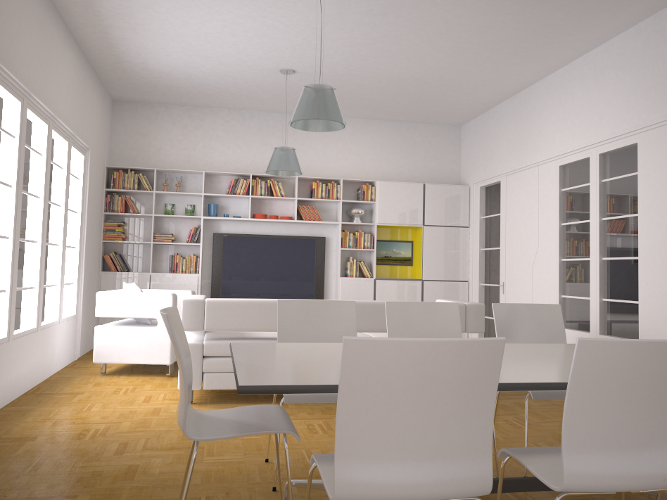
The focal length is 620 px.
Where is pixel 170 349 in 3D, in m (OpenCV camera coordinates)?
(-1.63, 0.99, 6.30)

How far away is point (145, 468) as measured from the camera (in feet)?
11.4

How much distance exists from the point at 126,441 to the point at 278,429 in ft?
6.29

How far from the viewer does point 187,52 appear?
6916 millimetres

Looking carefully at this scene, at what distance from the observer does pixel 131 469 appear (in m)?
3.44

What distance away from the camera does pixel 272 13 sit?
579 cm

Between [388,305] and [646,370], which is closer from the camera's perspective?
[646,370]

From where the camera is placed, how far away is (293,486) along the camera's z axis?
3224 mm

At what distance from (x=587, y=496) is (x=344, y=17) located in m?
4.51

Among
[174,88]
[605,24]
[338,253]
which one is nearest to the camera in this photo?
[605,24]

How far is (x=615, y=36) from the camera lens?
609cm

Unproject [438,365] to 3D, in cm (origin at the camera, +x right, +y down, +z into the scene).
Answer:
(29, 32, 173)

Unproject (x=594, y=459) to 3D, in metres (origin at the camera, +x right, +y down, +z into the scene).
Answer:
(0.79, 0.63, 1.89)

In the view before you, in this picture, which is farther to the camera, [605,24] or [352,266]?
[352,266]

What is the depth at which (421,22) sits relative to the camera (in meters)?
5.90

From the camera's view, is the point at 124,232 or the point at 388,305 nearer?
the point at 388,305

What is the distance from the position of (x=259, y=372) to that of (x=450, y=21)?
4.60 metres

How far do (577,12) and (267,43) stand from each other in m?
3.08

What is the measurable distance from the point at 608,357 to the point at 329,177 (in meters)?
7.93

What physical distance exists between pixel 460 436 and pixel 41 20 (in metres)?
5.23

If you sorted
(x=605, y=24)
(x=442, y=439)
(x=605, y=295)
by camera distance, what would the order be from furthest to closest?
(x=605, y=295), (x=605, y=24), (x=442, y=439)

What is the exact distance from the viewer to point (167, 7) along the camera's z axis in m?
5.72

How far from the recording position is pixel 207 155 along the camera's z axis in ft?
30.4
